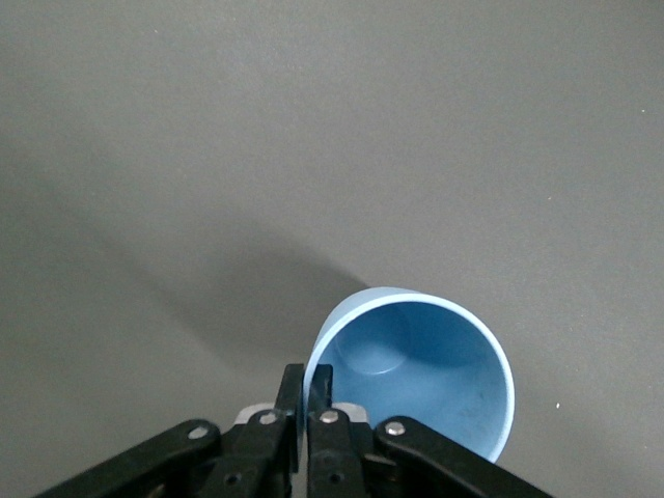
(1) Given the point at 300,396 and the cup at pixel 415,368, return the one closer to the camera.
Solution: the point at 300,396
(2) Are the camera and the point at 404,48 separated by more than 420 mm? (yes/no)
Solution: no
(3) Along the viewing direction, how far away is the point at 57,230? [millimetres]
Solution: 254 mm
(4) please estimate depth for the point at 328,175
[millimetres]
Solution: 263 mm
